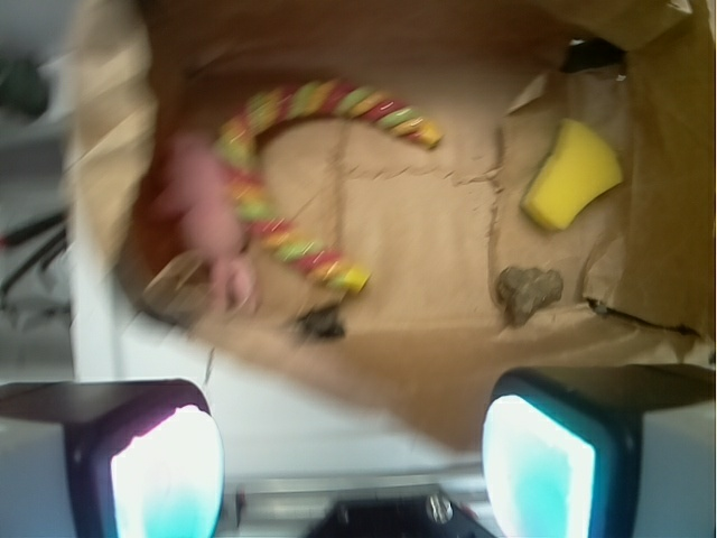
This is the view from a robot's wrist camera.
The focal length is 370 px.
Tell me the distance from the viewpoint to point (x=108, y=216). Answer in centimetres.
About 12 cm
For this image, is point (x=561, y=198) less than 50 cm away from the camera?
Yes
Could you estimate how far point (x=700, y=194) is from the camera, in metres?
About 0.16 m
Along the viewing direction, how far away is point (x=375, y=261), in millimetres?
About 240 mm
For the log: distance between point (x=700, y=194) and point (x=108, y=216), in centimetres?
About 25 cm
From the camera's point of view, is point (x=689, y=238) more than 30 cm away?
No
